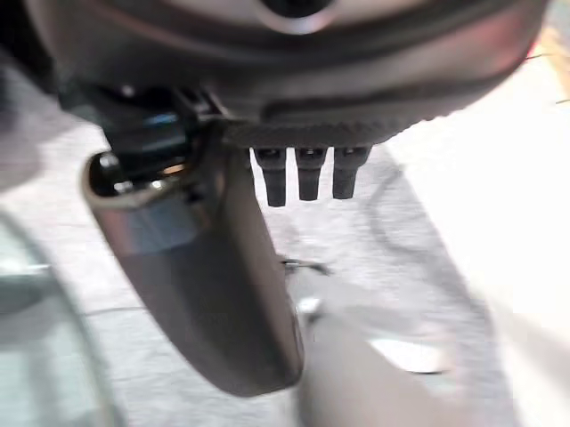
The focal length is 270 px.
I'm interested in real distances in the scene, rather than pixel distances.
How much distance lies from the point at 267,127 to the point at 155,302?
5.7 centimetres

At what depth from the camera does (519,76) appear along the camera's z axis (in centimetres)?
59.7

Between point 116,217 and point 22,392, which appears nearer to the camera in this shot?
point 116,217

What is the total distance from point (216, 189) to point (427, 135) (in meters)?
0.609

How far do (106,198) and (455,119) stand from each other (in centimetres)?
68.1

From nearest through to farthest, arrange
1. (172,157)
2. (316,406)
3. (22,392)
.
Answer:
(172,157) < (316,406) < (22,392)

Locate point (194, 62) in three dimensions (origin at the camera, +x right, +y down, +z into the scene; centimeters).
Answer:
(-1.5, -2.8, 4.7)

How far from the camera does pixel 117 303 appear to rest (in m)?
0.469

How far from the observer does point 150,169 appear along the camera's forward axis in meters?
0.063

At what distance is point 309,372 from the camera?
177 millimetres

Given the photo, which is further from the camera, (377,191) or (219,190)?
(377,191)

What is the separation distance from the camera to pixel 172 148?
0.062m

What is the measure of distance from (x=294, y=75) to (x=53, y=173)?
0.632 meters

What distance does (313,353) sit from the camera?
189 mm

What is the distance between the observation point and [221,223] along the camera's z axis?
0.069m

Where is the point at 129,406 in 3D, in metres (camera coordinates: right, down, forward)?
(-0.253, 0.307, 0.448)

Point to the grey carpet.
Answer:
(71, 259)

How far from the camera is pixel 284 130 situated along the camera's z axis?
0.230 feet
